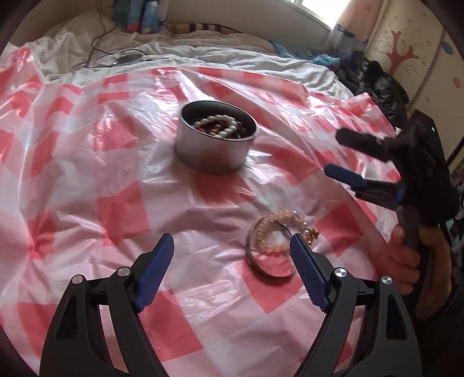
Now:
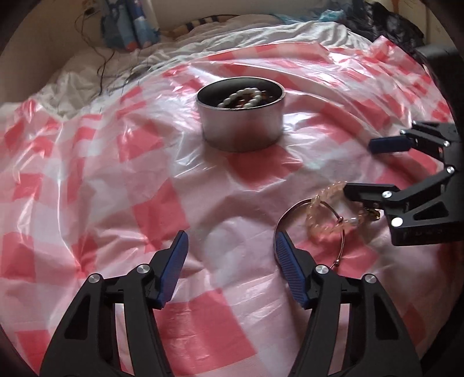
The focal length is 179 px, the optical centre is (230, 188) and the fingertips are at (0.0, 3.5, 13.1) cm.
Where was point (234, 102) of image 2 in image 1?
[210, 124]
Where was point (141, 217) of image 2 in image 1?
[103, 210]
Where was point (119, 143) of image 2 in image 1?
[95, 129]
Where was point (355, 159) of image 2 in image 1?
[301, 201]
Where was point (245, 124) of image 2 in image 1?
[215, 151]
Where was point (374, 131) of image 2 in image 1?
[325, 181]
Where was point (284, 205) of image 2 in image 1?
[234, 227]
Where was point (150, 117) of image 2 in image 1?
[130, 114]
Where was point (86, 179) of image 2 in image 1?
[57, 157]
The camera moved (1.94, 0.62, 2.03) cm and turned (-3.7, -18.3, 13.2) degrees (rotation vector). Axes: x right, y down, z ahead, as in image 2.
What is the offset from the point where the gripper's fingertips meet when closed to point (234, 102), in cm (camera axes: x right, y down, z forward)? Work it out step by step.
Same point in image 1: (210, 124)
Lens distortion: too large to triangulate
Depth by eye ≈ 19.8 cm
Right of the camera ≈ 0.5 cm
Down from the camera ≈ -10.4 cm
From the fingertips = (right, down, depth) - fingertips = (0.5, -10.4, 19.8) - (0.0, 3.5, 13.1) = (0.5, -13.9, 6.7) cm
Between the fingers? no
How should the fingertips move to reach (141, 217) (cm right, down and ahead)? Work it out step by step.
Same point in image 1: (103, 210)
Lens distortion: too large to triangulate
Depth by eye ≈ 15.7 cm
Right of the camera ≈ -8.7 cm
Down from the camera ≈ 2.8 cm
From the fingertips = (right, down, depth) - fingertips = (-8.7, 2.8, 15.7) - (0.0, 3.5, 13.1) = (-8.7, -0.7, 2.6) cm
Between the fingers? no
